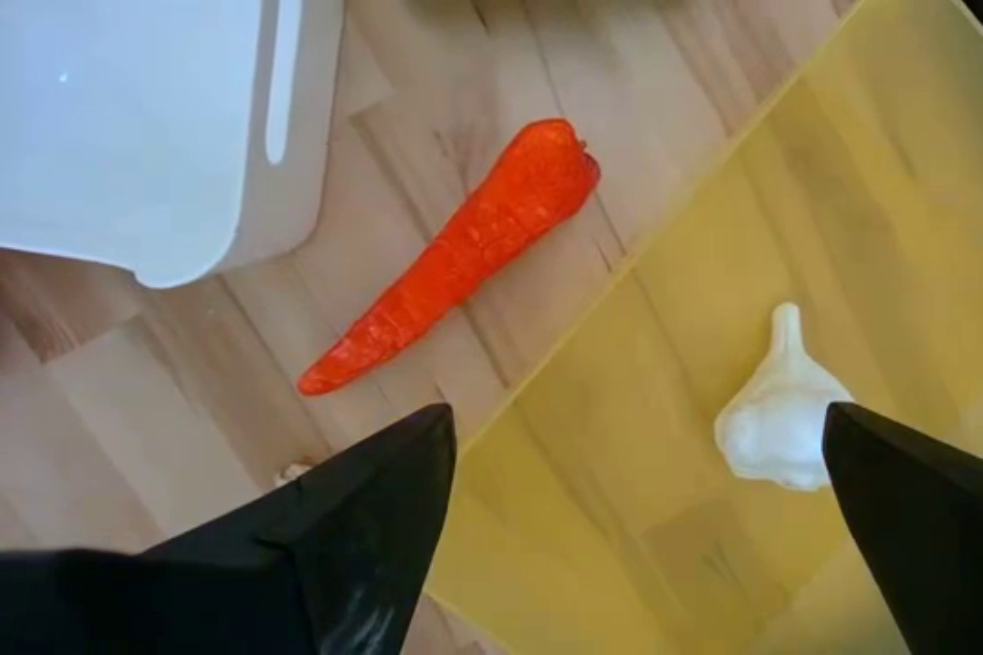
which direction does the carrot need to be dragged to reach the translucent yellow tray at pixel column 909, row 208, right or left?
Right.

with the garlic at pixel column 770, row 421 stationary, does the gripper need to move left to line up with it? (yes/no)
No.

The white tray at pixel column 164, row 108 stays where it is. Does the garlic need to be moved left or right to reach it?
Left.

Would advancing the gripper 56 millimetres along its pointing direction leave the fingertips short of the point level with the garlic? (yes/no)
Yes.

